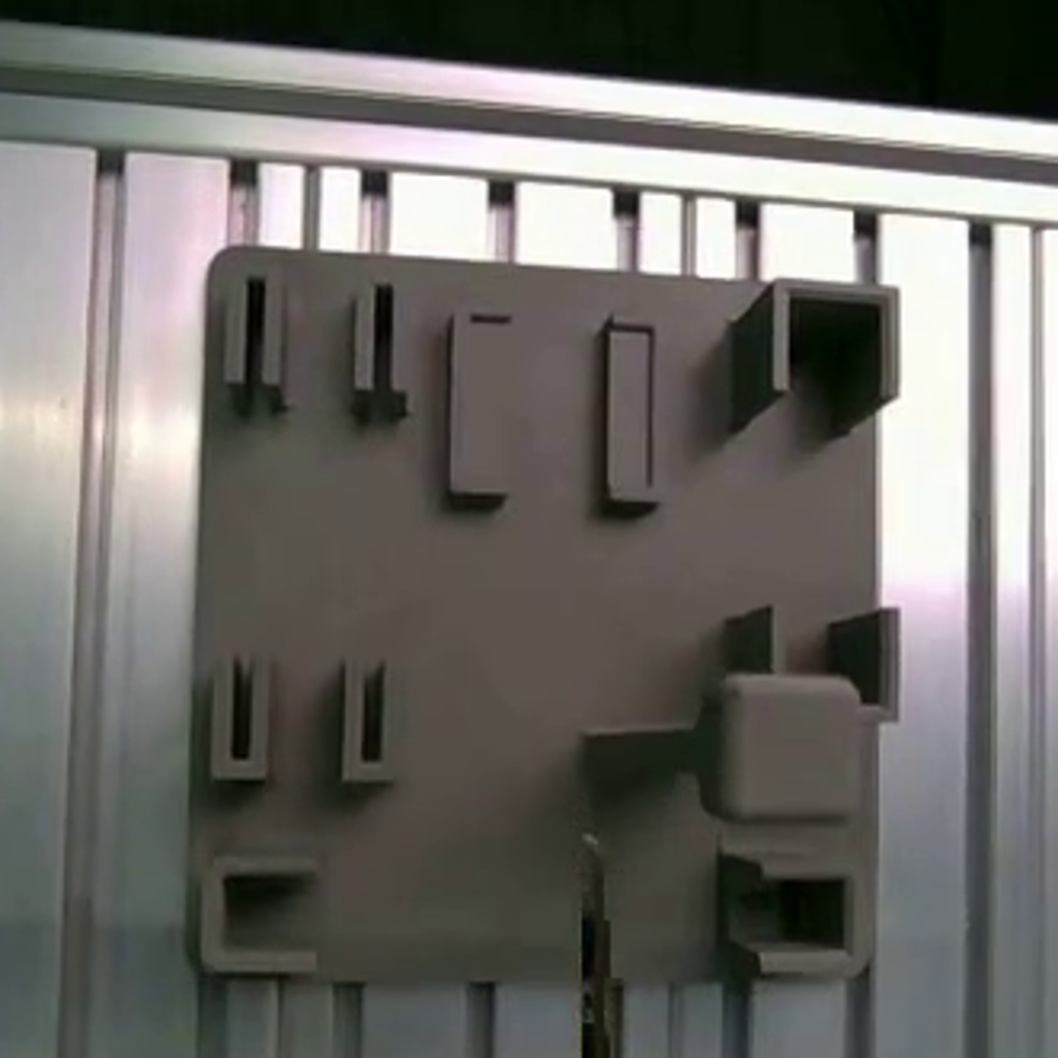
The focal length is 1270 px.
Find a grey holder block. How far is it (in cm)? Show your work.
Position in the image: (823, 340)
Opposite edges: (730, 359), (896, 359)
Apparent size = 896 - 730 = 166 px
Physical size ≈ 4.9 cm
Depth = focal length * physical size / apparent size = 1270 * 4.9 / 166 = 37.5 cm
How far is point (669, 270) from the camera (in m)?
0.396
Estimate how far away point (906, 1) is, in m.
1.214
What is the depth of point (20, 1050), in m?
0.362
